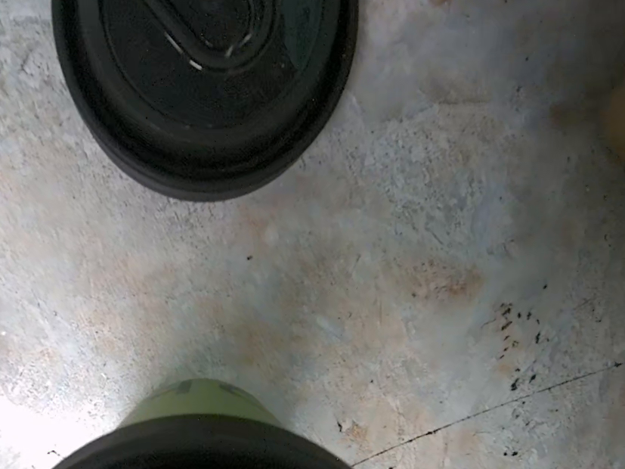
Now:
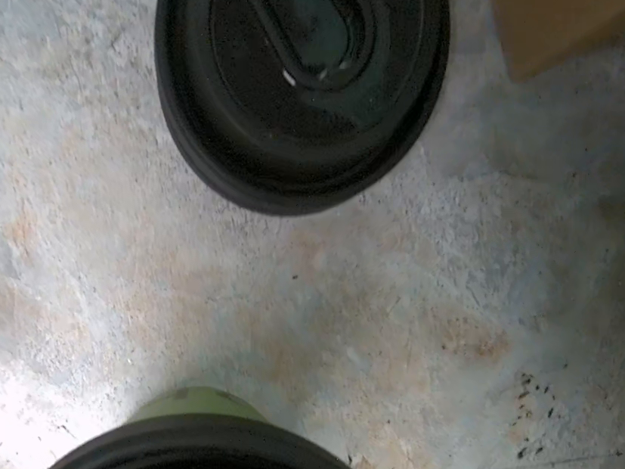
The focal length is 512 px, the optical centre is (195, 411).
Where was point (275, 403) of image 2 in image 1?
[255, 386]
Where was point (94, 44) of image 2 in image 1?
[5, 71]
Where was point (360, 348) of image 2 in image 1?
[329, 313]
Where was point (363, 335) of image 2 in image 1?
[329, 300]
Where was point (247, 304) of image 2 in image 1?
[207, 294]
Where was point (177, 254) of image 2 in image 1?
[128, 261]
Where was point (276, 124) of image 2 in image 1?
[192, 113]
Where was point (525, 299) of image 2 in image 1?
[490, 228]
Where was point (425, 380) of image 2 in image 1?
[401, 331]
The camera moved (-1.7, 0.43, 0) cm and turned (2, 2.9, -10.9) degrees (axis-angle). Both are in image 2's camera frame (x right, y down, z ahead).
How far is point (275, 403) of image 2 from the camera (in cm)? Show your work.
In image 1: (255, 386)
Lens distortion: small
Without the rotation = (255, 386) rotated by (-2, -2.9, 10.9) degrees = (231, 413)
Shift in x = 231 - 275 = -44 px
Pixels from centre = 231 - 195 = 36 px
Depth = (focal length · move right - pixels from centre · move ahead) / shift = (512 · (-1.7) - 36 · 0) / (-44) = (-870.4 - 0) / (-44) = -870.4 / (-44) = 19.8 cm
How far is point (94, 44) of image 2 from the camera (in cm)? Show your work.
In image 1: (5, 71)
Lens distortion: small, but non-square pixels can throw off triangulation
Depth ≈ 16.8 cm
